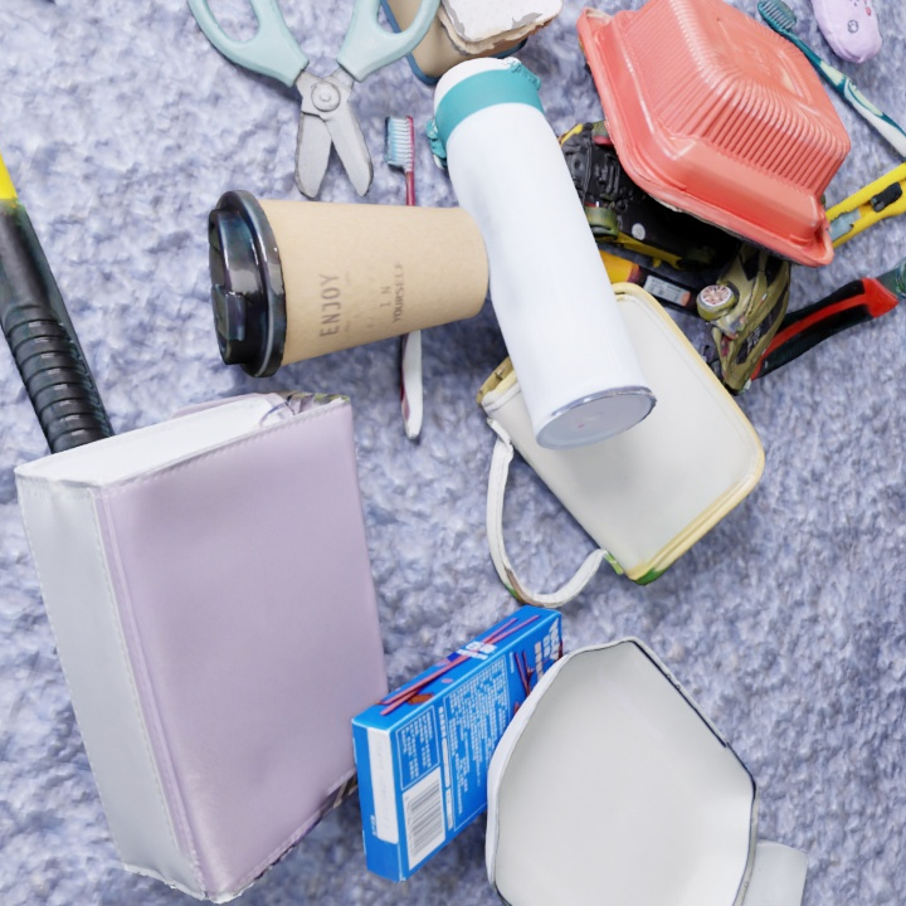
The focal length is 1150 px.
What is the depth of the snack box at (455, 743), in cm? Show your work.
Edges: (361, 813), (562, 636)
Actual span parallel to the image plane ≈ 14.4 cm
Span in the image = √((562 - 361)² + (813 - 636)²) = 268 px
Distance = focal length · actual span / span in the image = 1150 · 14.4 / 268 = 61.8 cm
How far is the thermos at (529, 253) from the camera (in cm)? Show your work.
Edges: (464, 63), (603, 441)
Actual span parallel to the image plane ≈ 22.2 cm
Span in the image = √((603 - 464)² + (441 - 63)²) = 403 px
Distance = focal length · actual span / span in the image = 1150 · 22.2 / 403 = 63.3 cm
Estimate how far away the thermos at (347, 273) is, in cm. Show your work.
Edges: (211, 284), (487, 284)
Actual span parallel to the image plane ≈ 14.3 cm
Span in the image = 487 - 211 = 276 px
Distance = focal length · actual span / span in the image = 1150 · 14.3 / 276 = 59.6 cm
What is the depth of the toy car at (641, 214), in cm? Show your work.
Edges: (563, 133), (718, 268)
Actual span parallel to the image plane ≈ 13.2 cm
Span in the image = √((718 - 563)² + (268 - 133)²) = 206 px
Distance = focal length · actual span / span in the image = 1150 · 13.2 / 206 = 73.7 cm
